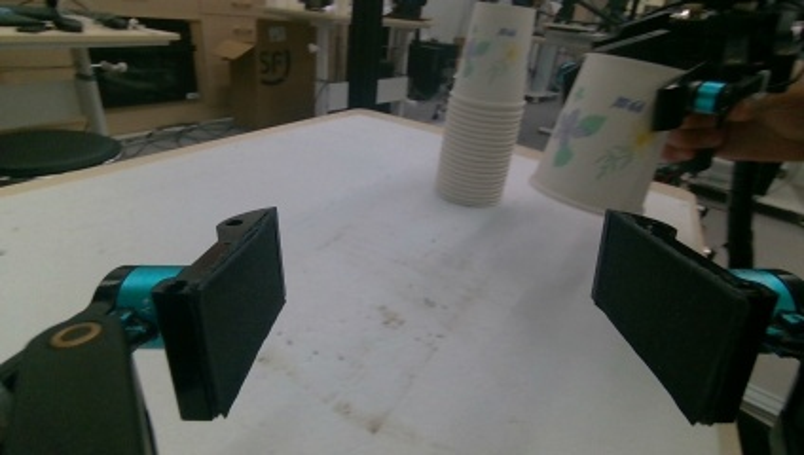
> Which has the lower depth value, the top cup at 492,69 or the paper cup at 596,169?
the paper cup
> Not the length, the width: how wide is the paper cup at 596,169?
around 5.5 cm
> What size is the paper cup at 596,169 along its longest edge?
around 8.0 cm
